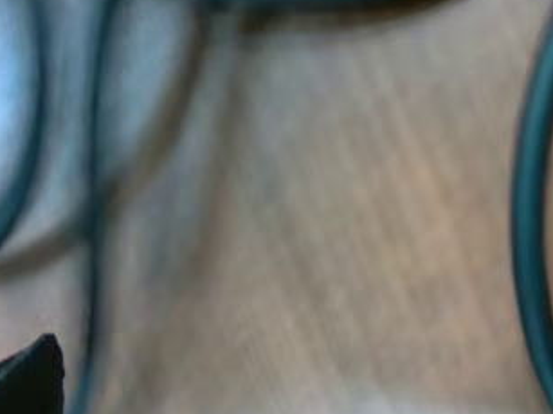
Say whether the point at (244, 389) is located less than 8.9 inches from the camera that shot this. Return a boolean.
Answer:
True
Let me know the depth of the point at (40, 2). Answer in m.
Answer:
0.115 metres, roughly.
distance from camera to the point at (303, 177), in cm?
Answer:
Its depth is about 10.4 centimetres.
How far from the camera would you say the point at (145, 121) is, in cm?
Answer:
Roughly 11.2 centimetres.
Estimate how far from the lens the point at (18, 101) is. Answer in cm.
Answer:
11.9 centimetres.
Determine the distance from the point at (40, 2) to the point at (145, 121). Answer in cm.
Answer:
It's about 3.1 centimetres.
